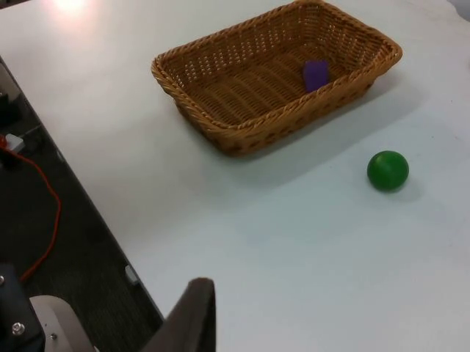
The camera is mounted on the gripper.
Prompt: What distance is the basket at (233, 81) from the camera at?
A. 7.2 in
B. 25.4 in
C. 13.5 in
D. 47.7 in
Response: B. 25.4 in

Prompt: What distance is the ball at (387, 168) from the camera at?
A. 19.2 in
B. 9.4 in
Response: A. 19.2 in

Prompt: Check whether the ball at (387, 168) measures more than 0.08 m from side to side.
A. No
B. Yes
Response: A. No

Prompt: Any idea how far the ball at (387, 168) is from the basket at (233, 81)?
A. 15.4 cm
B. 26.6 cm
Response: B. 26.6 cm

